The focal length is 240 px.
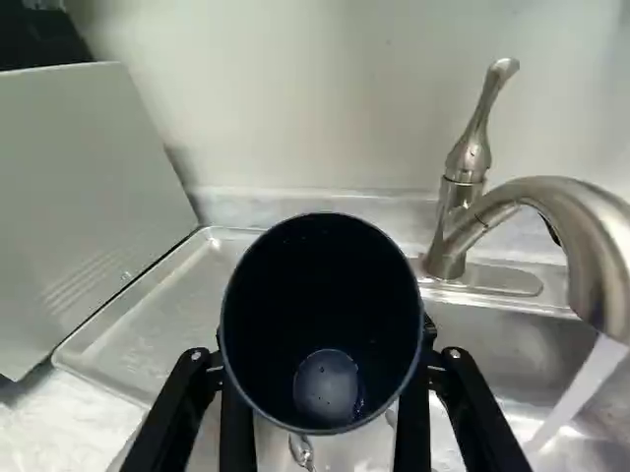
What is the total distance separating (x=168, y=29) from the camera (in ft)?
1.18

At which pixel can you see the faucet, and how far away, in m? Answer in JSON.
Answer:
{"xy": [561, 203], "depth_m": 0.136}

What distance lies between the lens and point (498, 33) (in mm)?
271

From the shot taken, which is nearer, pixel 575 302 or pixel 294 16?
pixel 575 302

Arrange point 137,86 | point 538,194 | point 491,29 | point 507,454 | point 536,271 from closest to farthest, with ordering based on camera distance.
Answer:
1. point 507,454
2. point 538,194
3. point 491,29
4. point 536,271
5. point 137,86

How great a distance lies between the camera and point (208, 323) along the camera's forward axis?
1.151 feet

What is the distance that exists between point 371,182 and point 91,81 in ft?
1.40

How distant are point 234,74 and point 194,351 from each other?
0.43m

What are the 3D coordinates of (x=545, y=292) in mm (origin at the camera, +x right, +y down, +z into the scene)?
(309, 64, 322)

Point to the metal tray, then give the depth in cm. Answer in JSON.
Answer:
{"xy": [161, 300], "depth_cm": 39.0}

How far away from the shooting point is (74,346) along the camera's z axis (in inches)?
12.09

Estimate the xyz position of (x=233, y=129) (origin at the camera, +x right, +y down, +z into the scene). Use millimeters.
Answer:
(-165, -216, 432)

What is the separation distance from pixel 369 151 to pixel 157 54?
0.40 meters

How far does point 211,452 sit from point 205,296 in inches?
8.30

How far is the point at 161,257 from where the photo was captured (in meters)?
0.44

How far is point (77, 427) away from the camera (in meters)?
0.24

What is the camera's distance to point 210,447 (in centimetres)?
28.4

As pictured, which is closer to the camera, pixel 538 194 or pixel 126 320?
pixel 538 194

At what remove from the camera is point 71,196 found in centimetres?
29.8

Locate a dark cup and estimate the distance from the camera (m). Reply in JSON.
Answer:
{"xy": [323, 270], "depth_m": 0.143}
